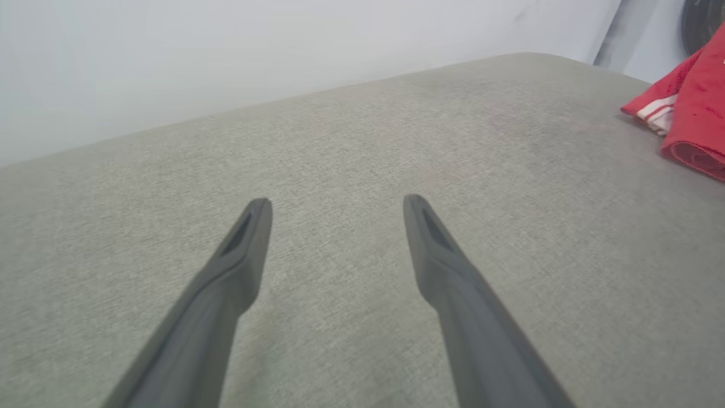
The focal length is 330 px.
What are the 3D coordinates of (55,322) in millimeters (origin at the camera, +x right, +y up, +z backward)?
(-151, -59, -157)

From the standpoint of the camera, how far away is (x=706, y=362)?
172 mm

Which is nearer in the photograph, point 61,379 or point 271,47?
point 61,379

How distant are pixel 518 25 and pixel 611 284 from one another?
802 mm

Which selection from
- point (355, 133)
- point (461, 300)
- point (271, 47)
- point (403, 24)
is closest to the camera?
point (461, 300)

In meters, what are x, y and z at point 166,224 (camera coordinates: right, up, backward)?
(-0.125, -0.013, -0.208)

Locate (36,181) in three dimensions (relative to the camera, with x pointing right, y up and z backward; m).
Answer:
(-0.259, 0.017, -0.247)

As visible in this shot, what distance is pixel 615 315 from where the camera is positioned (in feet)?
0.597

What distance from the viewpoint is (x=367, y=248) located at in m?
0.202

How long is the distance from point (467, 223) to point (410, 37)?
51.9 centimetres

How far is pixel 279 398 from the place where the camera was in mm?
141

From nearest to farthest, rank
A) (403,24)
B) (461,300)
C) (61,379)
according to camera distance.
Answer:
(461,300)
(61,379)
(403,24)

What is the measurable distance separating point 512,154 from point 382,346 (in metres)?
0.204

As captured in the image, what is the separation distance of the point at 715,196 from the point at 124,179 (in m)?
0.477

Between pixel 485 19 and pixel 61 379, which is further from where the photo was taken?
pixel 485 19

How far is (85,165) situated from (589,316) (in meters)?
0.374

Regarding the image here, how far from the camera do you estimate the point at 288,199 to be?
0.231 meters

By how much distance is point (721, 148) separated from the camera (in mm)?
271

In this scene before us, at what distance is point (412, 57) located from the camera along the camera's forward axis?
64.7 cm

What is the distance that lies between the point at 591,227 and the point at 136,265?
0.940 ft

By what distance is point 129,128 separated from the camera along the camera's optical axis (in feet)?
1.448

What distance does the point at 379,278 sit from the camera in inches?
7.34

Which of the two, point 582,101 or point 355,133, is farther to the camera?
point 582,101
